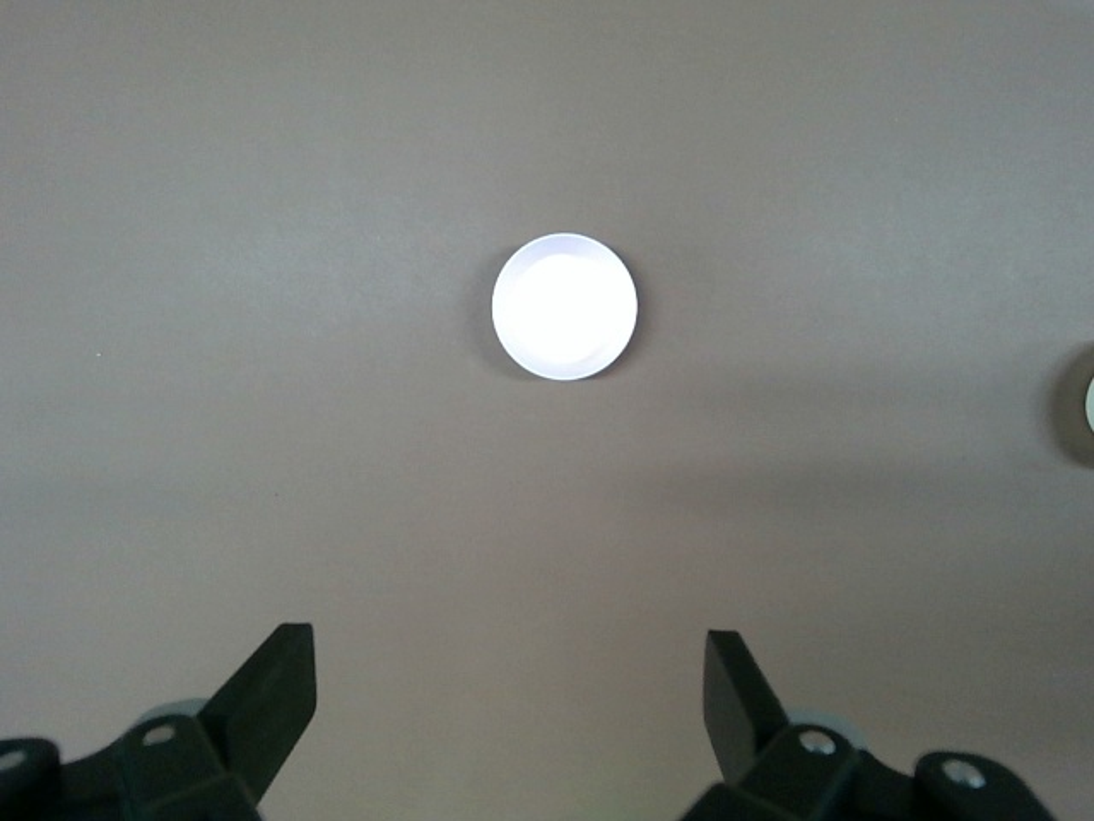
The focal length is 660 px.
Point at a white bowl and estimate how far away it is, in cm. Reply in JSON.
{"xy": [564, 307], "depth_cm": 58.5}
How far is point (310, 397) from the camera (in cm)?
60.8
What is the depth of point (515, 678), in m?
0.637
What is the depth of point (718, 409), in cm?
59.7
